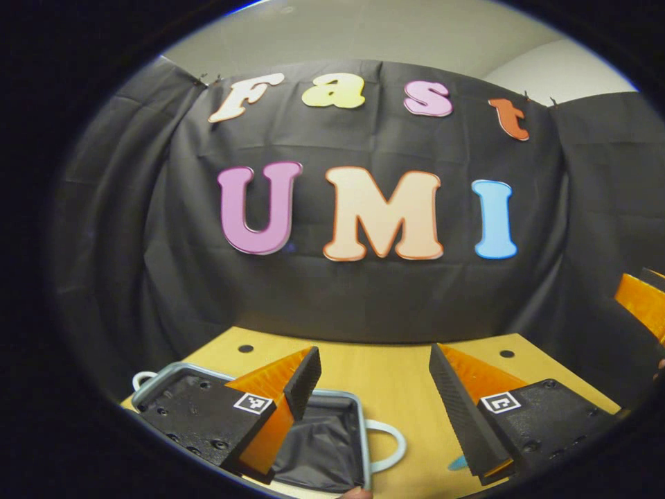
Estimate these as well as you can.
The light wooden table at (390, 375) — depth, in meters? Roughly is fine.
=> About 0.45 m
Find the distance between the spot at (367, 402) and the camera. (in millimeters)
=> About 360 mm
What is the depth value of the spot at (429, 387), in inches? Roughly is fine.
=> About 15 in
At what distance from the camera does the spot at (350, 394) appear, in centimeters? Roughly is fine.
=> About 32 cm
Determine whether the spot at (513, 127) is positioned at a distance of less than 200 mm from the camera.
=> No
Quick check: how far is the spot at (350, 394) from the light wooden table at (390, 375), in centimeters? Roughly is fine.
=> About 18 cm
